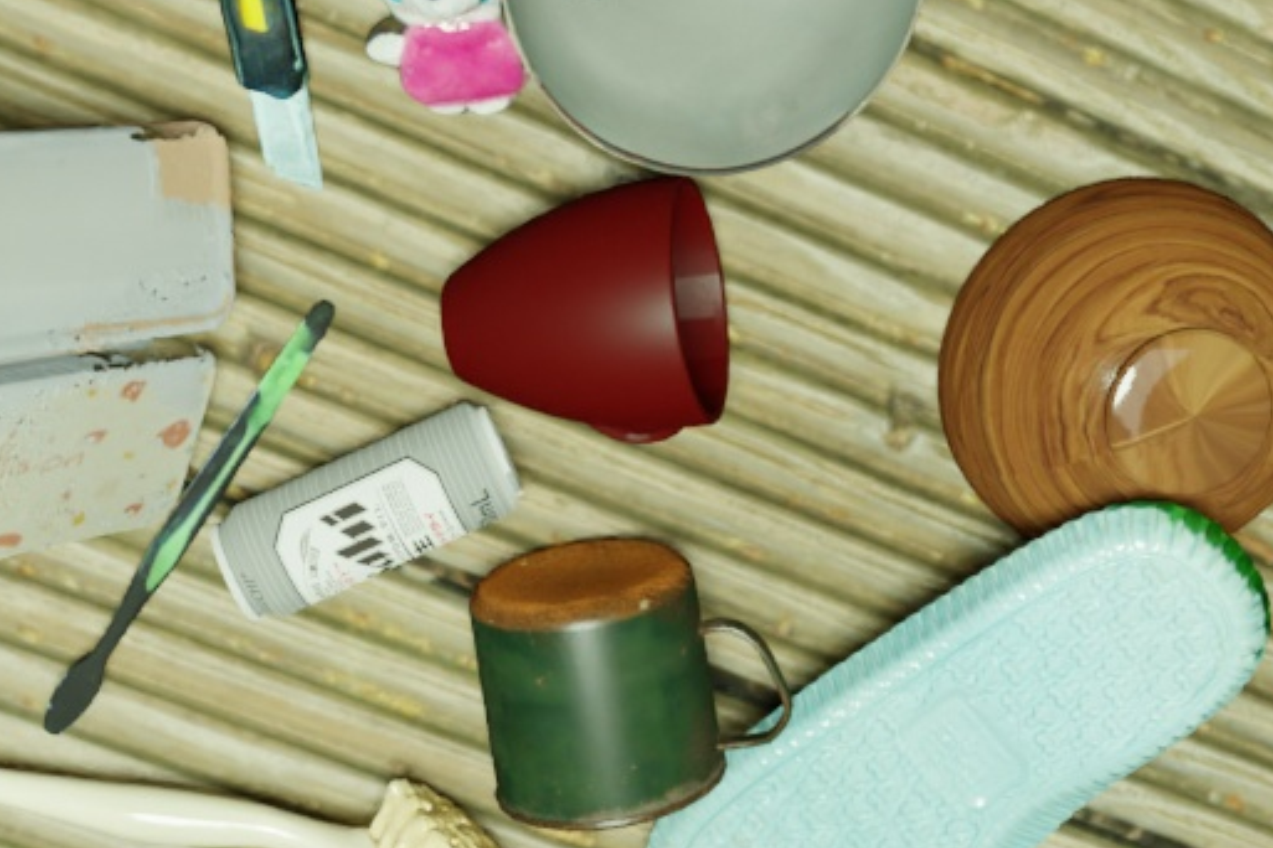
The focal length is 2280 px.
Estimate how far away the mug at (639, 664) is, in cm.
81.3
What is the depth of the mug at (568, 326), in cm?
79.9
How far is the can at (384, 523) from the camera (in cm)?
81.3
